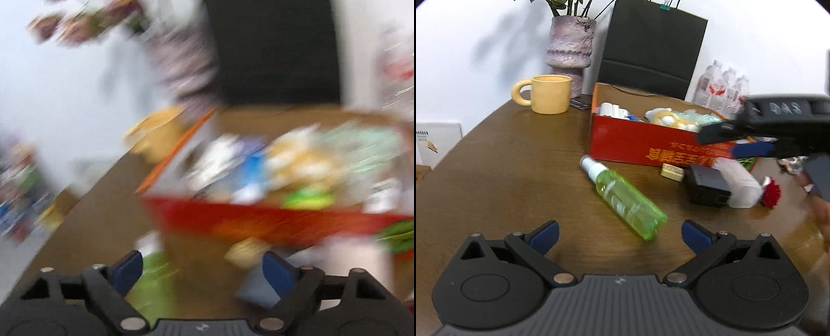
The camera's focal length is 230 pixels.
sensor-to-red box near <267, 220> distance:
21 centimetres
less depth (the spot at pixel <327, 129> vs the spot at pixel <267, 221>):
The spot at pixel <267, 221>
the spot at pixel <225, 148> minus the spot at pixel <258, 306> depth:
18 centimetres
3D dist the spot at pixel <327, 129> to the red box near <267, 220>:
21 centimetres
viewer distance to the spot at pixel <243, 187>:
29 centimetres
the spot at pixel <198, 262> camera distance:
25 centimetres
the spot at pixel <12, 184> camera range:
126 centimetres
